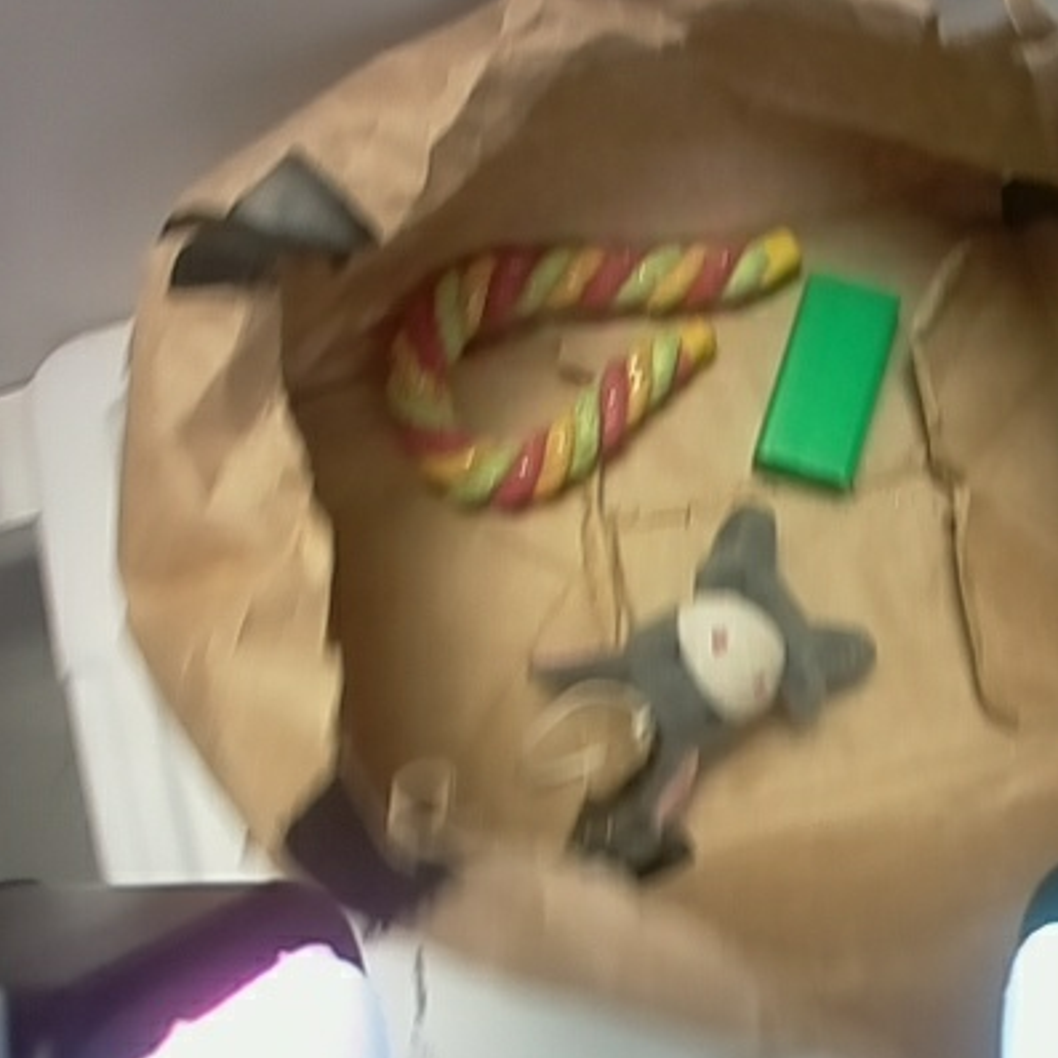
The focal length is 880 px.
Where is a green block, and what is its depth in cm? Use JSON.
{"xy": [824, 395], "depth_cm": 25.7}
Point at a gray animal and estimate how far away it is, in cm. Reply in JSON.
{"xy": [731, 654], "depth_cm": 21.9}
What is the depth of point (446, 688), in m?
0.26
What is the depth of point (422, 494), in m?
0.27
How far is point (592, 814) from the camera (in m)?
0.24
